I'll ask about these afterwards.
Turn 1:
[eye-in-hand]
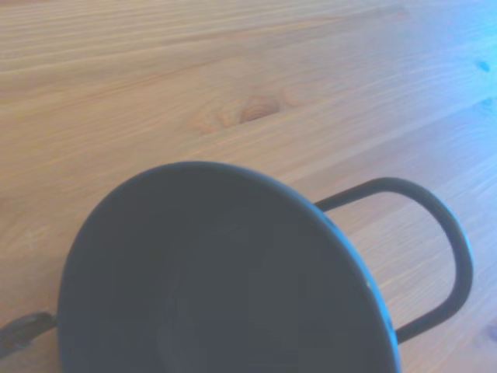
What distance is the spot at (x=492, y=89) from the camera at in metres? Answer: 0.421 meters
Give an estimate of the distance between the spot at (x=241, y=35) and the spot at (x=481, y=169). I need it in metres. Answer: 0.209 meters
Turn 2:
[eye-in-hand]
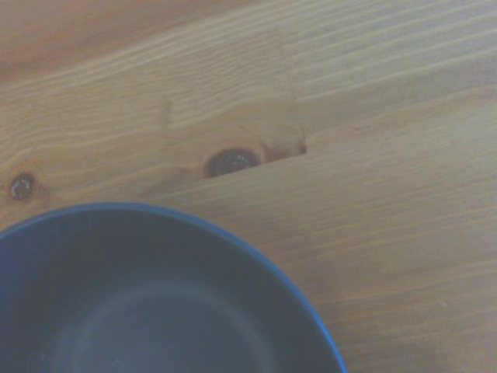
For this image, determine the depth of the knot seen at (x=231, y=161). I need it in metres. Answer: 0.175 meters
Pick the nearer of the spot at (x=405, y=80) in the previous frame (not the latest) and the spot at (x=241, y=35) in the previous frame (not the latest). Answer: The spot at (x=241, y=35) in the previous frame (not the latest)
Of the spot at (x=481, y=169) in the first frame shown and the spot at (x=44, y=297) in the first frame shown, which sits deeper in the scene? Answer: The spot at (x=481, y=169) in the first frame shown
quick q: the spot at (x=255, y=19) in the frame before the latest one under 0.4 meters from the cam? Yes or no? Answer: Yes
